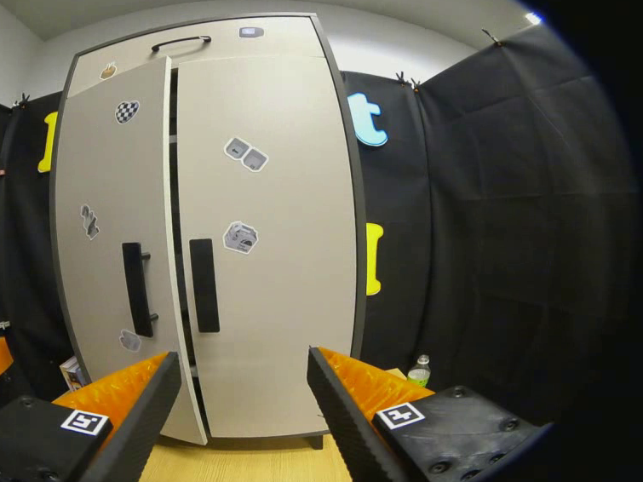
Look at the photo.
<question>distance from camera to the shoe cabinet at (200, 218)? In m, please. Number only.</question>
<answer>0.341</answer>
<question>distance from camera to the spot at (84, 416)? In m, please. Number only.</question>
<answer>0.044</answer>
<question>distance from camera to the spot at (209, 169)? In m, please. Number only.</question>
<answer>0.340</answer>
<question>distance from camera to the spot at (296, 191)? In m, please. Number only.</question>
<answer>0.377</answer>
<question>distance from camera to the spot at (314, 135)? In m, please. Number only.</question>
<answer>0.383</answer>
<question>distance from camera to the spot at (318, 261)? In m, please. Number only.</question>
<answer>0.392</answer>
